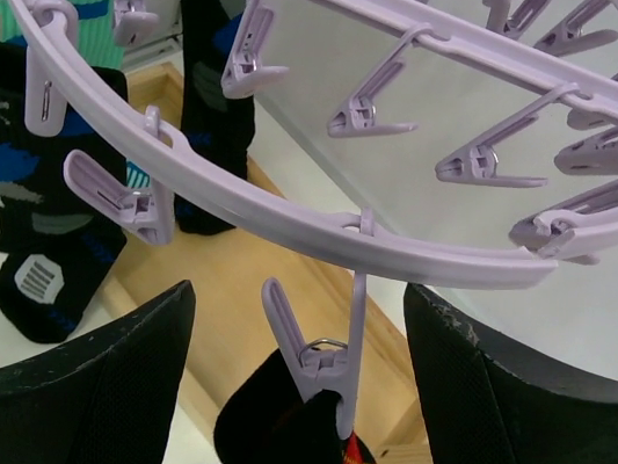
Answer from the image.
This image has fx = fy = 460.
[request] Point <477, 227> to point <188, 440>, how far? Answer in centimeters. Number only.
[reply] 43.2
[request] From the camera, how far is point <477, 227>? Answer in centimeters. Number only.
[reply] 60.3
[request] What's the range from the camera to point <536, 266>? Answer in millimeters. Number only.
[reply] 132
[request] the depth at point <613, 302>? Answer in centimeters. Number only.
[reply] 53.7
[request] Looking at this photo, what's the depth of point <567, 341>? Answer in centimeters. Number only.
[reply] 61.0
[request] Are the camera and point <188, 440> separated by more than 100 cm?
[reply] no
